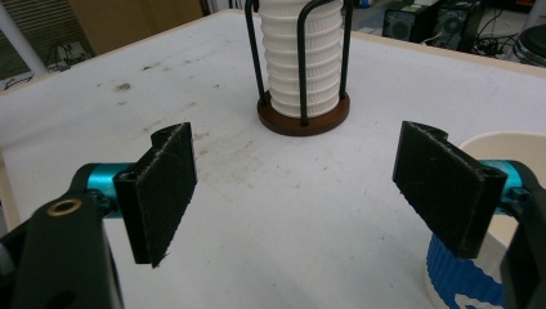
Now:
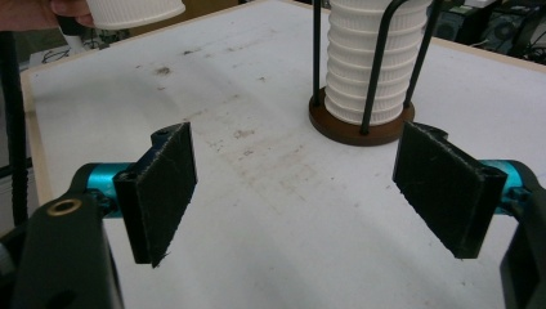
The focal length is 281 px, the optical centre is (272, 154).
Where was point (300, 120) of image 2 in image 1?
[250, 119]
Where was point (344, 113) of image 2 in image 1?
[286, 109]
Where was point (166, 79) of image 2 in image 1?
[127, 94]
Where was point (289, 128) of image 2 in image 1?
[240, 127]
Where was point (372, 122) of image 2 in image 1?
[311, 114]
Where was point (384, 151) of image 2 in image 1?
[323, 138]
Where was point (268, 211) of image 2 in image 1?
[220, 201]
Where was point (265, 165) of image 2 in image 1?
[218, 161]
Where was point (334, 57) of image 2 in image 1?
[270, 60]
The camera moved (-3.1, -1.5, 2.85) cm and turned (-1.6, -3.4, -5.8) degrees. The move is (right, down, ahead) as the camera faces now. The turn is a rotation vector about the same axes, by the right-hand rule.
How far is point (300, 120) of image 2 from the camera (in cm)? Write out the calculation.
Same point in image 1: (250, 119)
Lens distortion: small
Corrected for the turn = (250, 119) rotated by (1.6, 3.4, 5.8) degrees = (271, 110)
Parallax in x = 271 - 300 = -29 px
Pixels from centre = 271 - 272 = -1 px
Depth = (focal length * move right - pixels from centre * move ahead) / parallax = (281 * (-3.1) - (-1) * 2.85) / (-29) = (-871.1 - (-2.85)) / (-29) = -868.25 / (-29) = 29.9 cm
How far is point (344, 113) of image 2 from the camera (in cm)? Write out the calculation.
Same point in image 1: (286, 109)
Lens distortion: small
Corrected for the turn = (286, 109) rotated by (1.6, 3.4, 5.8) degrees = (308, 103)
Parallax in x = 308 - 344 = -36 px
Pixels from centre = 308 - 272 = 36 px
Depth = (focal length * move right - pixels from centre * move ahead) / parallax = (281 * (-3.1) - 36 * 2.85) / (-36) = (-871.1 - 102.6) / (-36) = -973.7 / (-36) = 27.0 cm
